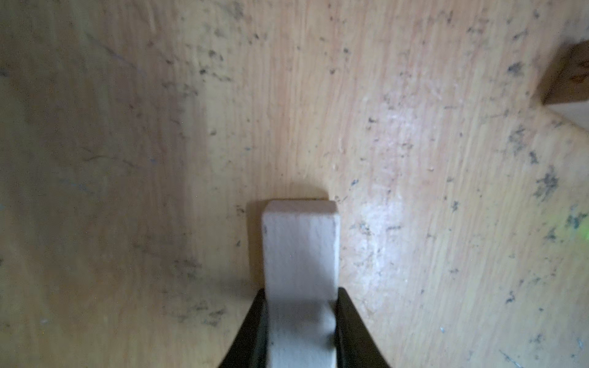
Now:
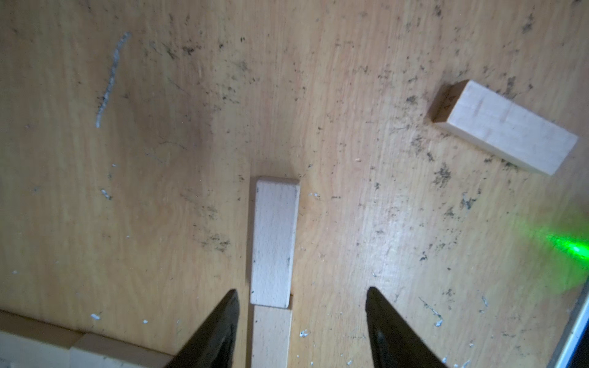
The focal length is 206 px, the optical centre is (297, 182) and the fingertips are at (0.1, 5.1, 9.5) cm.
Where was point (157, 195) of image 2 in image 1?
[91, 250]
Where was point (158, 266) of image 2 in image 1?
[106, 360]
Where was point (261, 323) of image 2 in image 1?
out of view
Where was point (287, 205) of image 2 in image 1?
[320, 249]
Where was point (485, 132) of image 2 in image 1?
out of view
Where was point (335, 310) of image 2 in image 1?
out of view
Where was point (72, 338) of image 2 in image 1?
out of view
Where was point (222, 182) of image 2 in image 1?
[208, 218]
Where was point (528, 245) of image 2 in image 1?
out of view
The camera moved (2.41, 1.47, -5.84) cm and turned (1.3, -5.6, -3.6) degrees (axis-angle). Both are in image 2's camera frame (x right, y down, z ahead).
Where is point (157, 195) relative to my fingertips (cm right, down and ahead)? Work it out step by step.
In image 1: (91, 250)
Lens distortion: small
Corrected for the turn = (91, 250) rotated by (-1.3, 5.6, 3.6) degrees = (123, 238)
Shift in y = 238 − 195 = 43 px
Pixels from centre = 238 − 182 = 56 px
Depth = (focal length × move down − pixels from centre × move ahead) ÷ shift = (206 × 1.47 − 56 × (-5.84)) ÷ 43 = (302.82 − (-327.04)) ÷ 43 = 629.86 ÷ 43 = 14.6 cm
Right of the camera = (x − centre x) × depth ÷ focal length = (157 − 297) × 14.6 ÷ 206 = -9.9 cm
Down from the camera = (y − centre y) × depth ÷ focal length = (195 − 182) × 14.6 ÷ 206 = 0.9 cm
Offset = (right, down, depth) − fingertips = (-9.9, 0.9, 14.6) − (0.1, 5.1, 9.5) = (-10.0, -4.2, 5.1) cm
Between the fingers? no
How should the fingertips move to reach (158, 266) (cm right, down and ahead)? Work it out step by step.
In image 1: (106, 360)
Lens distortion: small
Corrected for the turn = (106, 360) rotated by (-1.3, 5.6, 3.6) degrees = (128, 342)
Shift in y = 342 − 266 = 76 px
Pixels from centre = 342 − 182 = 160 px
Depth = (focal length × move down − pixels from centre × move ahead) ÷ shift = (206 × 1.47 − 160 × (-5.84)) ÷ 76 = (302.82 − (-934.4)) ÷ 76 = 1237.22 ÷ 76 = 16.3 cm
Right of the camera ≈ -11.0 cm
Down from the camera ≈ 6.2 cm
Offset = (right, down, depth) − fingertips = (-11.0, 6.2, 16.3) − (0.1, 5.1, 9.5) = (-11.1, 1.1, 6.8) cm
Between the fingers? no
